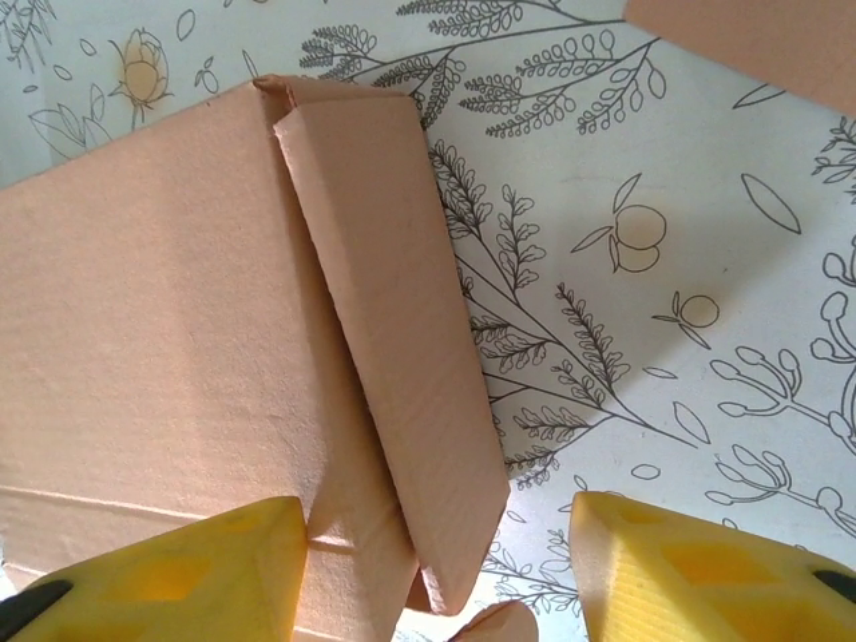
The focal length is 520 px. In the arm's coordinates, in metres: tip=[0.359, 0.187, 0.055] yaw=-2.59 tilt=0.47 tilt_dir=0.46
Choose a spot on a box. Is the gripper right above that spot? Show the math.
Box: pixel (147, 347)
Spot straight below the gripper: (455, 493)
Error right in the image: about -0.061 m
Error up in the image: about 0.026 m
Image right, in the arm's axes = (cos(yaw), sin(yaw)) = (cos(-2.59), sin(-2.59)) = (-0.852, -0.524)
Image up, in the arm's axes = (-sin(yaw), cos(yaw)) = (0.524, -0.852)
Move = error right * image right + error up * image up = -0.061 * (-0.852, -0.524) + 0.026 * (0.524, -0.852) = (0.066, 0.010) m
Goal = tip + move = (0.359, 0.187) + (0.066, 0.010) = (0.425, 0.197) m
Distance to move = sqrt(0.066^2 + 0.010^2) = 0.067 m
Lined up (within 0.02 m)? 0.067 >= 0.02, so no
